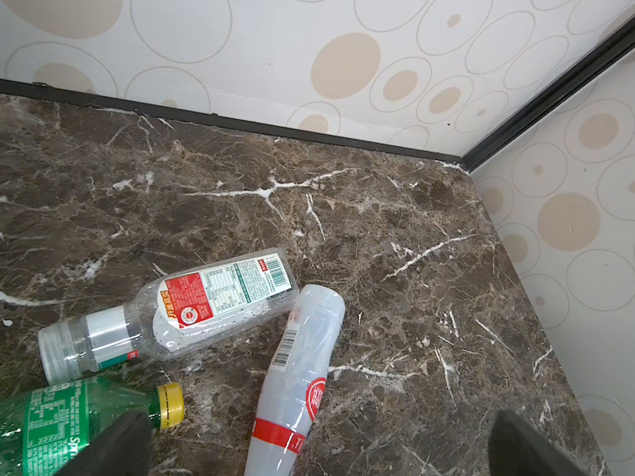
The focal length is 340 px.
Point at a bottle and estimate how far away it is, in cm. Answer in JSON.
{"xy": [294, 386], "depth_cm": 30.7}
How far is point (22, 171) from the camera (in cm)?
31.9
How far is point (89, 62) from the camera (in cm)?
38.4
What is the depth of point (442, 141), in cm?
72.9
